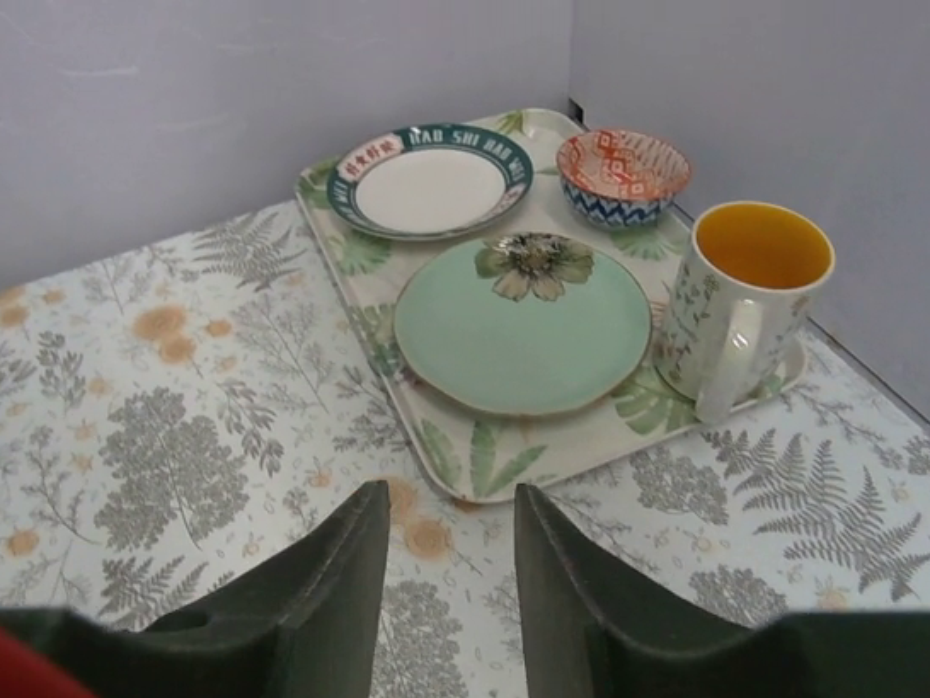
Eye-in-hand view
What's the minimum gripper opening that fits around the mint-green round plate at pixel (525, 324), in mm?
198mm

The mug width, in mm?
82mm

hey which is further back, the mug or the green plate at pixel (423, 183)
the green plate

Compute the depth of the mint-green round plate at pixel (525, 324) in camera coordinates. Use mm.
535mm

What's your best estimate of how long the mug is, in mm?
140mm

